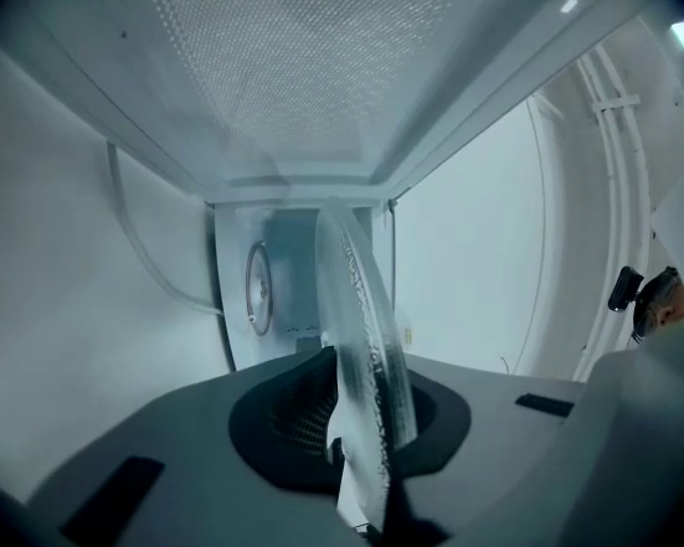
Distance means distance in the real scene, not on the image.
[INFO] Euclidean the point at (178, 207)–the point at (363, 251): 22.2 cm.
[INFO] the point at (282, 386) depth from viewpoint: 7.1 cm.
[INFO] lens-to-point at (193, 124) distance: 7.6 cm.
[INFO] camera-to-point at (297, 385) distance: 7.5 cm.
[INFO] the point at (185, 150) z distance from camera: 9.9 cm.
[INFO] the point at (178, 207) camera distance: 16.5 cm.
